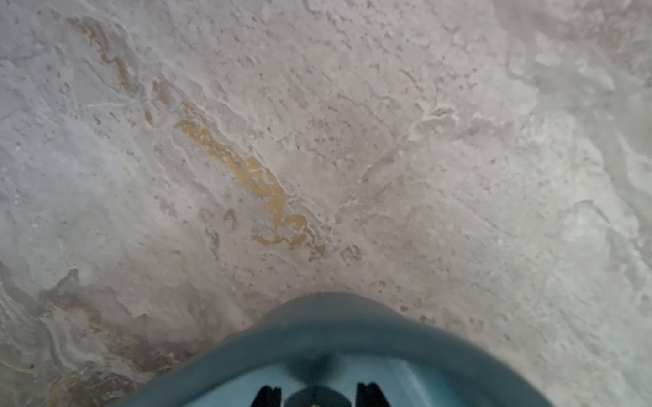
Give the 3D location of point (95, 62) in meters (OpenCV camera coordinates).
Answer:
(-0.085, -0.048, 0.113)

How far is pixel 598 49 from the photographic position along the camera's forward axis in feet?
0.380

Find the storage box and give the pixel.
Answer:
(338, 320)

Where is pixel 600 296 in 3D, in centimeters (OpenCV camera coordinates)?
(10.2, 3.3, 11.5)

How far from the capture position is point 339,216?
114mm

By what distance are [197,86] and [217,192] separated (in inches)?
1.47

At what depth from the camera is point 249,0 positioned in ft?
0.375

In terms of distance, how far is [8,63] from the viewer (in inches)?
4.46

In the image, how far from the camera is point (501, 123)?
115 millimetres

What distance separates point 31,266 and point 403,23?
16.3 cm

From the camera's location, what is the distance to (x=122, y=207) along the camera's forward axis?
0.372 ft

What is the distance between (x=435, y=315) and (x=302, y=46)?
105 millimetres

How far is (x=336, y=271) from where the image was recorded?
114 mm

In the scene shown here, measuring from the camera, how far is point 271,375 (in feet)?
0.341

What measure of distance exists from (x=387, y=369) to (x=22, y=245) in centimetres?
14.4
